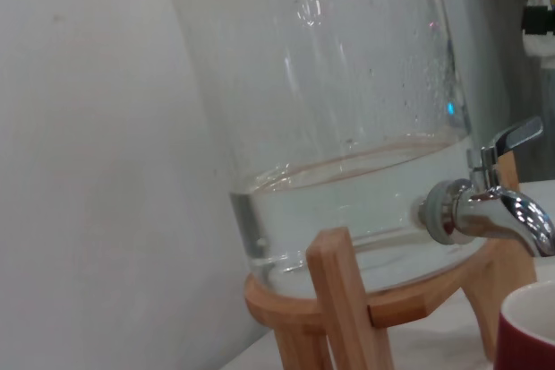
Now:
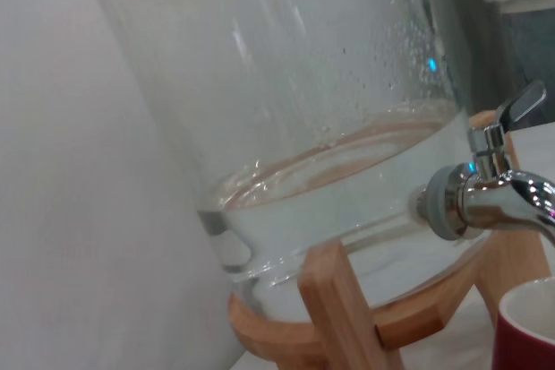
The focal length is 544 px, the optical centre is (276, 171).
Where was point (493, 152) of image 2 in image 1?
[486, 169]
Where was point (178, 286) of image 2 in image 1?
[202, 272]
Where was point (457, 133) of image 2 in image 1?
[461, 153]
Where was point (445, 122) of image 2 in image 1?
[451, 142]
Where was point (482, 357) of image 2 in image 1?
[469, 369]
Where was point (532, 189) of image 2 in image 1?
[517, 205]
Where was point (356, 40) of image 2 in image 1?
[382, 64]
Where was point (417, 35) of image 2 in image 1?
[435, 66]
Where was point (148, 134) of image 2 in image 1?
[194, 133]
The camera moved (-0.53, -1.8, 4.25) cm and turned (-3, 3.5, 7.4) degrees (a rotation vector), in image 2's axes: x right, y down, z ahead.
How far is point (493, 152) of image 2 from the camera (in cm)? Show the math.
Match in image 1: (486, 169)
Lens distortion: small
Without the rotation = (486, 169) rotated by (3, -3.5, -7.4) degrees = (445, 116)
Disparity in x = 445 - 493 = -48 px
Pixels from centre = 445 - 276 = 169 px
Depth = (focal length * move right - pixels from centre * move ahead) / disparity = (544 * (-0.53) - 169 * 4.25) / (-48) = (-288.32 - 718.25) / (-48) = -1006.57 / (-48) = 21.0 cm
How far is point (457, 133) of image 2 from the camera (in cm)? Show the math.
Match in image 1: (461, 153)
Lens distortion: small
Without the rotation = (461, 153) rotated by (3, -3.5, -7.4) degrees = (420, 104)
Disparity in x = 420 - 457 = -37 px
Pixels from centre = 420 - 276 = 144 px
Depth = (focal length * move right - pixels from centre * move ahead) / disparity = (544 * (-0.53) - 144 * 4.25) / (-37) = (-288.32 - 612) / (-37) = -900.32 / (-37) = 24.3 cm
